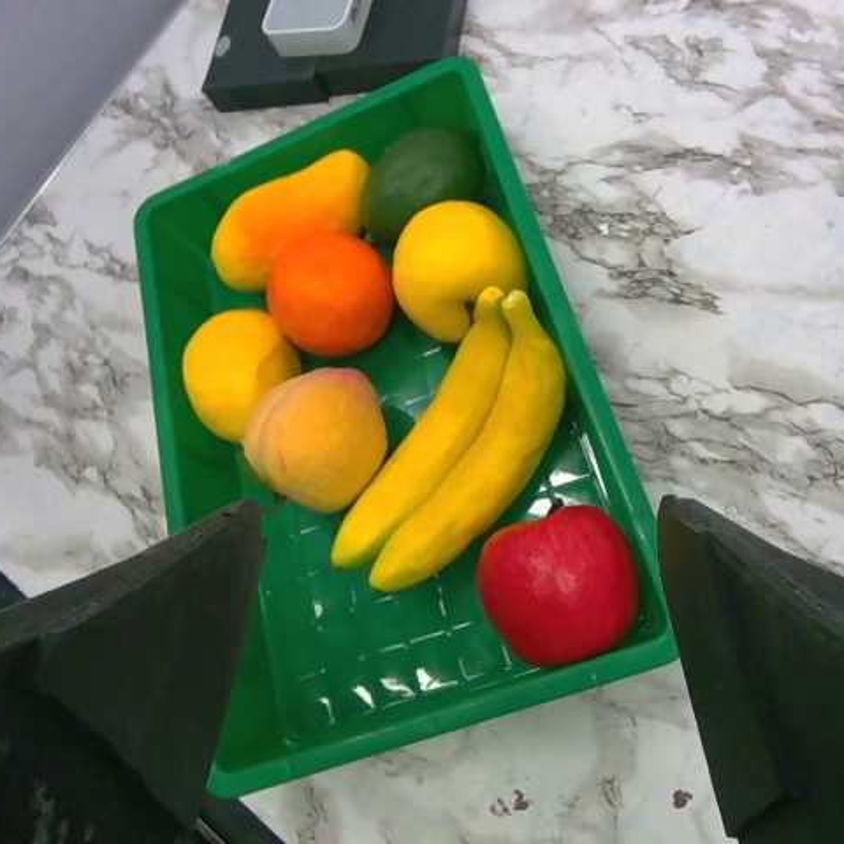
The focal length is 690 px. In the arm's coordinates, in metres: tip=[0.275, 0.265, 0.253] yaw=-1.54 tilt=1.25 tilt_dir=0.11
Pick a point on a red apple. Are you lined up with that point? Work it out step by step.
Red apple: pixel (556, 579)
Going straight down, the gripper lands at: (573, 604)
Gap right in the image ≈ -0.007 m
Gap up in the image ≈ 0.010 m
Image right, in the arm's axes = (cos(yaw), sin(yaw)) = (cos(-1.54), sin(-1.54)) = (0.031, -1.000)
Image up, in the arm's axes = (-sin(yaw), cos(yaw)) = (1.000, 0.031)
Move = gap right × image right + gap up × image up = -0.007 × (0.031, -1.000) + 0.010 × (1.000, 0.031) = (0.010, 0.007) m
New position = tip + move = (0.275, 0.265) + (0.010, 0.007) = (0.285, 0.272) m
Length of the move = √(0.010² + 0.007²) = 0.012 m
Lined up (within 0.02 m)? 0.012 < 0.02, so yes
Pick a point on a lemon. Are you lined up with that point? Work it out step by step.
Lemon: pixel (240, 356)
Going straight down, the gripper lands at: (573, 604)
Gap right in the image ≈ -0.187 m
Gap up in the image ≈ 0.148 m
Image right, in the arm's axes = (cos(yaw), sin(yaw)) = (cos(-1.54), sin(-1.54)) = (0.031, -1.000)
Image up, in the arm's axes = (-sin(yaw), cos(yaw)) = (1.000, 0.031)
Move = gap right × image right + gap up × image up = -0.187 × (0.031, -1.000) + 0.148 × (1.000, 0.031) = (0.142, 0.192) m
New position = tip + move = (0.275, 0.265) + (0.142, 0.192) = (0.417, 0.457) m
Length of the move = √(0.142² + 0.192²) = 0.239 m
Lined up (within 0.02 m)? 0.239 ≥ 0.02, so no
